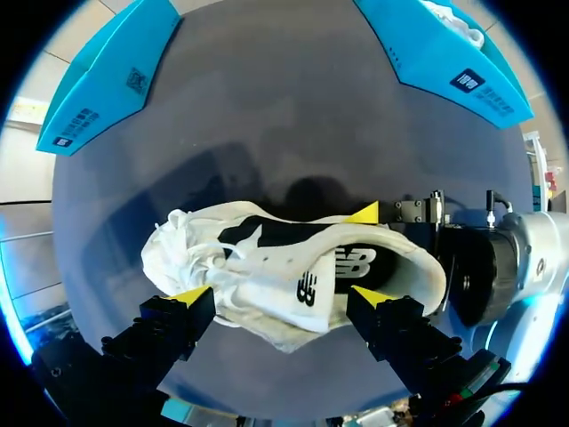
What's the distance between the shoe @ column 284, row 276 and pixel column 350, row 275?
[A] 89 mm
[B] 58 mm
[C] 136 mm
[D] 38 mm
[A]
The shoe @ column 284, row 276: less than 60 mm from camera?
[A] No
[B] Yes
[A]
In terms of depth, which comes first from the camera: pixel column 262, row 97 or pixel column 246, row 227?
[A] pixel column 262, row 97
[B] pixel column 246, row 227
[B]
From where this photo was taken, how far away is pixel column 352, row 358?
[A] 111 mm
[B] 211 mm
[B]
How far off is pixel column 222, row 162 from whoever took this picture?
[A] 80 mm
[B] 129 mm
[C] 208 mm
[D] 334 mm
[C]
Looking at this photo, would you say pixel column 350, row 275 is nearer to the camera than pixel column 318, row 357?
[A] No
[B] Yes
[B]
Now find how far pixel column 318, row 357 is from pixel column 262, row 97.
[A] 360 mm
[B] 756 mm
[A]
